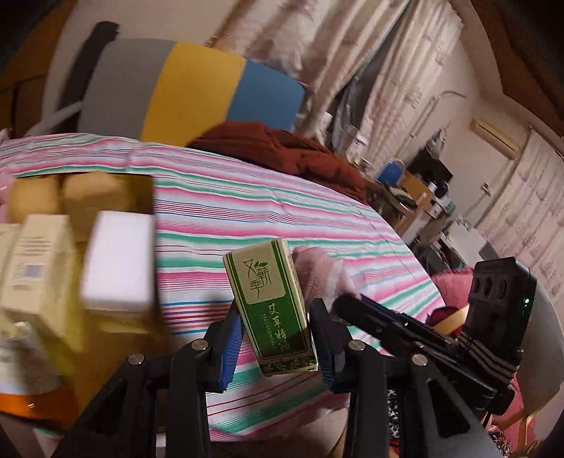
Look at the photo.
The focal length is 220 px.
(1) Locate a green carton and estimate the distance from the camera (m). If it isn't there, say "can't see it".
Solution: 271,310, 0.103 m
(2) Give a pixel on a white box, and its distance along the optical axis in m. If it isn't there, say "can't see it".
Solution: 120,261, 0.143 m
